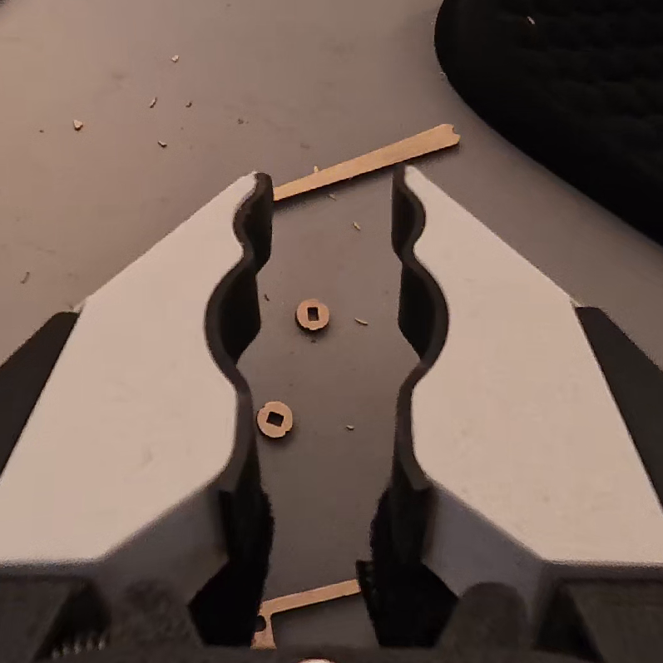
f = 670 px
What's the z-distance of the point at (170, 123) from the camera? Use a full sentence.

The camera is separated from the point at (170, 123) by 21.1 cm.

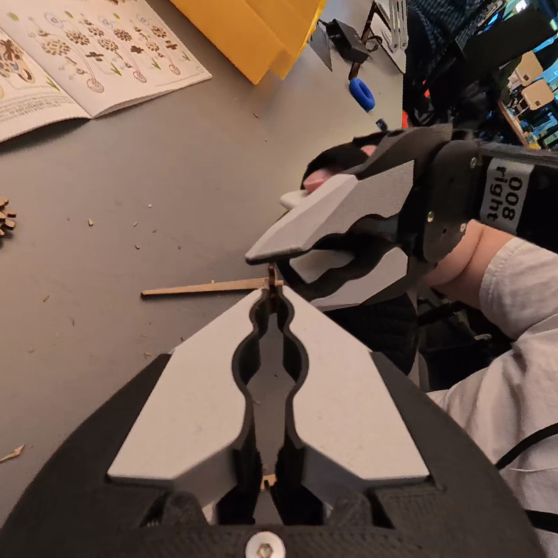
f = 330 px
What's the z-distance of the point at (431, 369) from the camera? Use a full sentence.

The camera is separated from the point at (431, 369) by 173.7 cm.

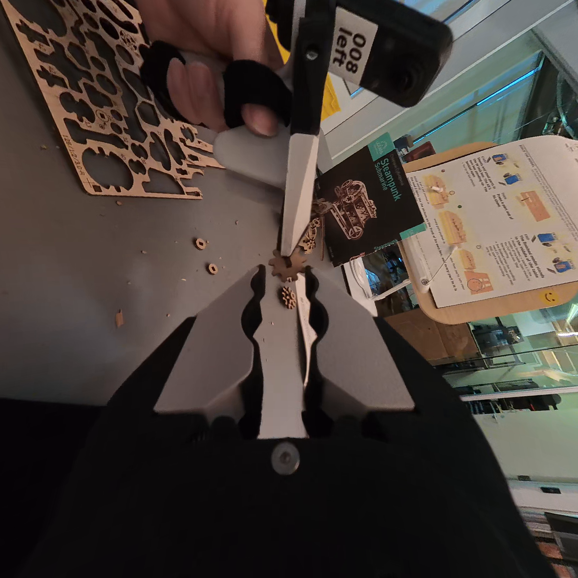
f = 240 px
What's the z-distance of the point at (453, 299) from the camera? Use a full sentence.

The camera is separated from the point at (453, 299) by 41.6 cm.

